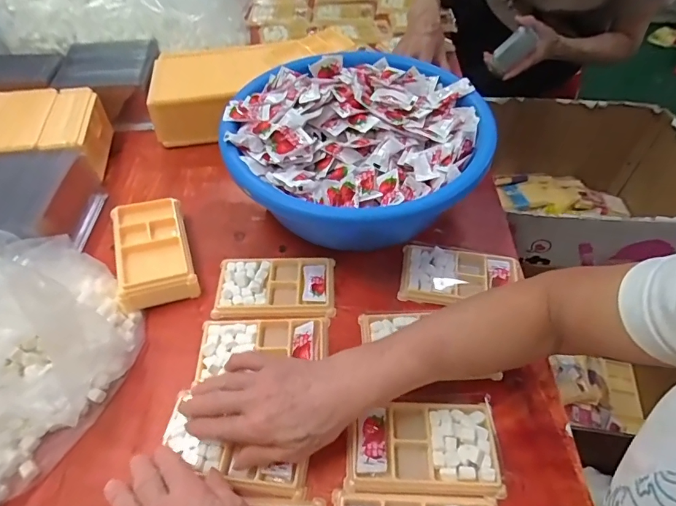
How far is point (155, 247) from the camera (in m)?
0.492
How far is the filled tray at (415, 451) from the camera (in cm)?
38.8
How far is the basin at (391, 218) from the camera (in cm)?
54.8
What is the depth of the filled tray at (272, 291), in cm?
49.9
